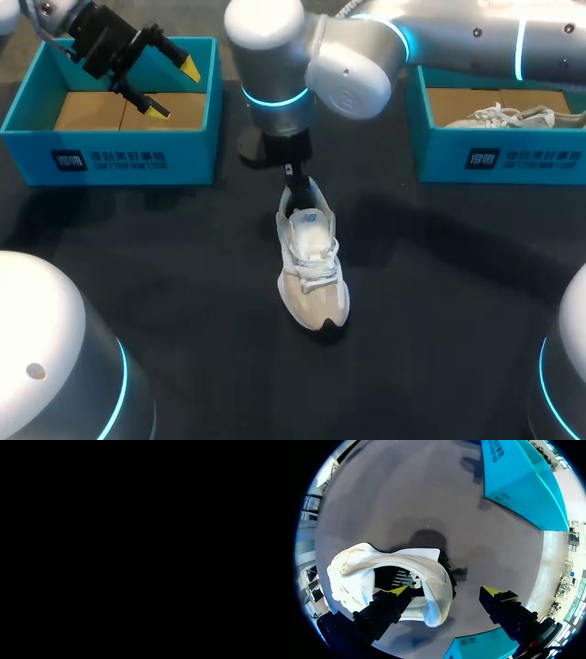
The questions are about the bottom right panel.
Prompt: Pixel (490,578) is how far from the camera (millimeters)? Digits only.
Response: 207

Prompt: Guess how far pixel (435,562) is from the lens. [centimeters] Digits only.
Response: 13.4

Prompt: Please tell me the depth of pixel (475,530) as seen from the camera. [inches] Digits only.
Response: 7.3

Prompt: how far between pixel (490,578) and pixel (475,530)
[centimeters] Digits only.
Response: 11.8

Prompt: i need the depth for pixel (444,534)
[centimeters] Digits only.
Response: 17.6

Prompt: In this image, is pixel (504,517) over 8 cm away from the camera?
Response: yes

